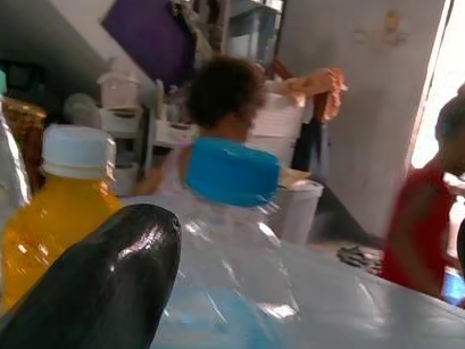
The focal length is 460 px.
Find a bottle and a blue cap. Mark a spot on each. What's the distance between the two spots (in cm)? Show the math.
Bottle: pixel (75, 201), depth ≈ 19.0 cm
Blue cap: pixel (232, 163), depth ≈ 14.1 cm
Gap across the image ≈ 7.1 cm
Depth gap = 19.0 − 14.1 = 4.9 cm
Distance = √(gap across the image² + depth gap²) = √(7.1² + 4.9²) = 8.6 cm
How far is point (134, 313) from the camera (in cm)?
7.6
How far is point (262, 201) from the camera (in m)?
0.147
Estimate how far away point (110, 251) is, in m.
0.075
